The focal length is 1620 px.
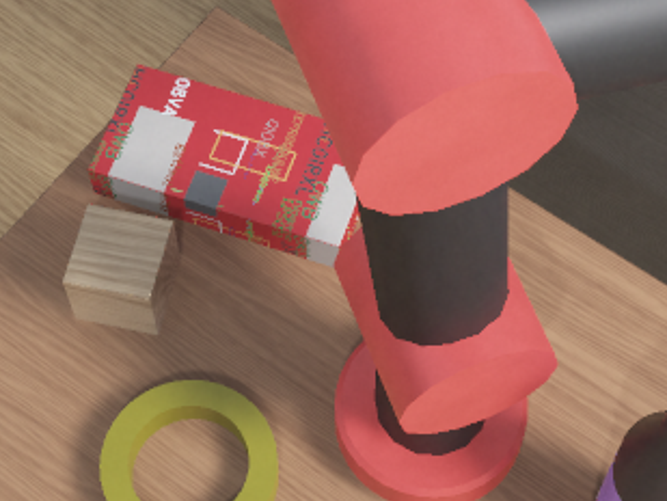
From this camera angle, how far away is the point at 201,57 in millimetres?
1169

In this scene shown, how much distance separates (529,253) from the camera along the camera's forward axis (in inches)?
43.18

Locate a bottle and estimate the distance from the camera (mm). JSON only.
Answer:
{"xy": [663, 482], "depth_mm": 857}

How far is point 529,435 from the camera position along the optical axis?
3.408 feet

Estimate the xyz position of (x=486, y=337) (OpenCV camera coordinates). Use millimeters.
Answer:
(79, 45, 837)

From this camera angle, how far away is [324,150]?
1093 millimetres

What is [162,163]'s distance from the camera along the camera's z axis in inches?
42.89

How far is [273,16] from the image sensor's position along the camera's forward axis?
7.158ft

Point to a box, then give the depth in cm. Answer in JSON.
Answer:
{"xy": [227, 165], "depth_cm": 108.9}

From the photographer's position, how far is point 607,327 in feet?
3.518

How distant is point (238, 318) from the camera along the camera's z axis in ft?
3.530
